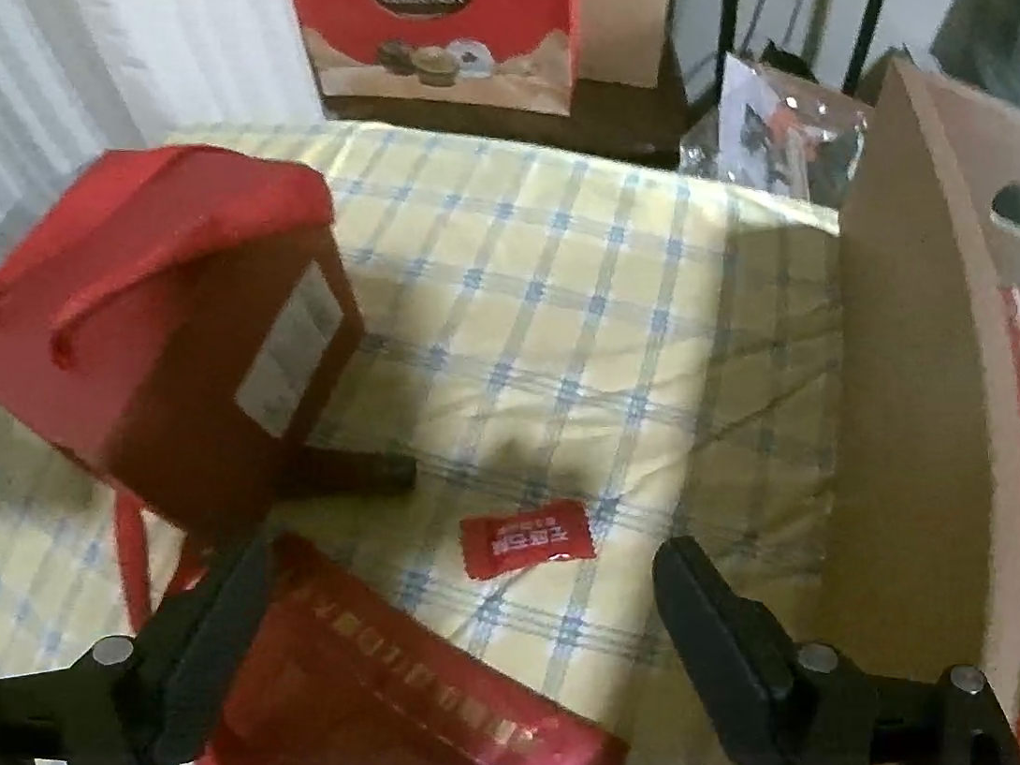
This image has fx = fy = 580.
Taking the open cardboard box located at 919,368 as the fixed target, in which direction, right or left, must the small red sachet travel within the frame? right
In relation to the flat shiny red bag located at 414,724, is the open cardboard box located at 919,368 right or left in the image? right
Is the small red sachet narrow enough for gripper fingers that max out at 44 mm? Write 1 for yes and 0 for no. 1
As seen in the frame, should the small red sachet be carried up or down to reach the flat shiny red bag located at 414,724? down
